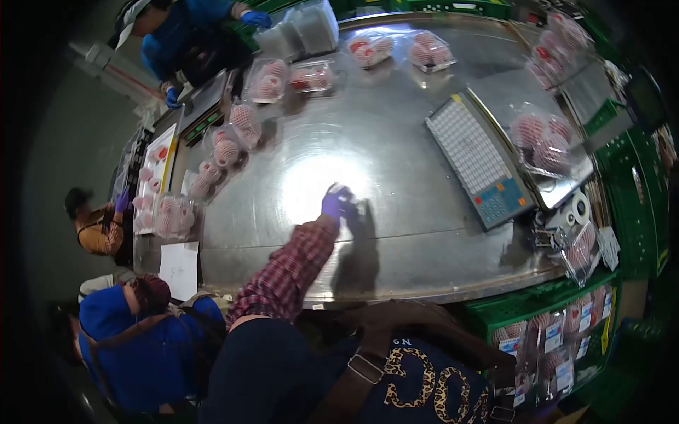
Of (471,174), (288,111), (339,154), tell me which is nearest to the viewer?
(471,174)

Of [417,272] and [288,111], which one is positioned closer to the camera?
[417,272]

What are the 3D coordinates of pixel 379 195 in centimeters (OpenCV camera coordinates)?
(10.3, -4.3, 55.4)

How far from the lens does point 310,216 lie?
24.13 inches

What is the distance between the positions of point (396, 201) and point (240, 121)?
0.538 meters

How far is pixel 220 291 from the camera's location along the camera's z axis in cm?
66.8

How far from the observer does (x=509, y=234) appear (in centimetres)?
43.4

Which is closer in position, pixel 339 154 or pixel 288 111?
pixel 339 154

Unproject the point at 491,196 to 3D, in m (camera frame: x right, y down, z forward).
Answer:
(0.338, -0.036, 0.399)

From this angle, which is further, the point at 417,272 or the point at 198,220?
the point at 198,220

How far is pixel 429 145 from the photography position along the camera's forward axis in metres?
0.558

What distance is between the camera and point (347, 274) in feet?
1.814

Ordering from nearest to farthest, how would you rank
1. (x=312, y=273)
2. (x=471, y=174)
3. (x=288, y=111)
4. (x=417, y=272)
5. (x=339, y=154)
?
(x=312, y=273), (x=471, y=174), (x=417, y=272), (x=339, y=154), (x=288, y=111)

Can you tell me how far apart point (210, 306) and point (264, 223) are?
0.320m

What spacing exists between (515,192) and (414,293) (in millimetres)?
340

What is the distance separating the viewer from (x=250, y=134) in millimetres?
654

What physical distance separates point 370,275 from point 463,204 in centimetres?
30.0

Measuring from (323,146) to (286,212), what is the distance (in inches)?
8.98

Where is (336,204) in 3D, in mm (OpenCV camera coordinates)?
(-7, -15, 467)

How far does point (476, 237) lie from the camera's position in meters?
0.462

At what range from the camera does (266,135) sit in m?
0.705

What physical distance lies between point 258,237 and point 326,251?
1.096 ft

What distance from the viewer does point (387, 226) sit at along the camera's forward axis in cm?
53.5
